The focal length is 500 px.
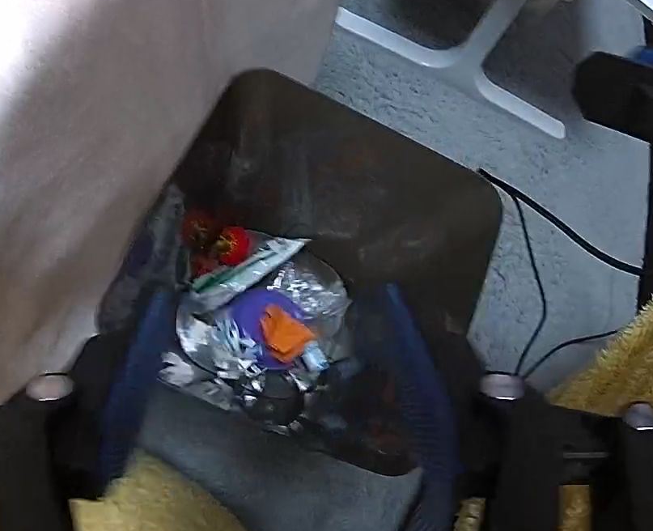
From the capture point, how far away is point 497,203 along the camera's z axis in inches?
12.14

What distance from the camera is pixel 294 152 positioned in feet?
1.13

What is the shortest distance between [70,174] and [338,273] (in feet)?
1.18

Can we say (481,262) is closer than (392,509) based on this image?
Yes

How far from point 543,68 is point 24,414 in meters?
0.77

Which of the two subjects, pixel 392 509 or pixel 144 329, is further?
pixel 392 509

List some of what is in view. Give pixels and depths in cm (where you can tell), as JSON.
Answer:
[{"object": "purple round lid", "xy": [252, 314], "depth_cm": 45.0}, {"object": "dark bin", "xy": [352, 170], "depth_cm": 34.4}, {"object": "black cable", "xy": [576, 237]}, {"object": "white-and-green wrapper", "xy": [248, 262], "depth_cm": 46.2}]

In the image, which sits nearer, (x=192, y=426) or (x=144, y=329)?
(x=144, y=329)

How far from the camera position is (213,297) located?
17.23 inches

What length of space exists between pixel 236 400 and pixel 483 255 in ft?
0.85

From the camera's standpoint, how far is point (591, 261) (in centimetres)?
61.5

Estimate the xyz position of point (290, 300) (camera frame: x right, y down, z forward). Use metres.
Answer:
(-0.034, 0.033, 0.467)

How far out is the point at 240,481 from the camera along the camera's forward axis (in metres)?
0.45

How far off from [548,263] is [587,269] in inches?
2.81

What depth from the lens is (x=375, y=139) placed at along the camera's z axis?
302mm

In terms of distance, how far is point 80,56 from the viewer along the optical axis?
0.12 metres

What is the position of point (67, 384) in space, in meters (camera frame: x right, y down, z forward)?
(-0.045, 0.023, 0.080)

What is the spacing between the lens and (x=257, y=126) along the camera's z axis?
12.58 inches
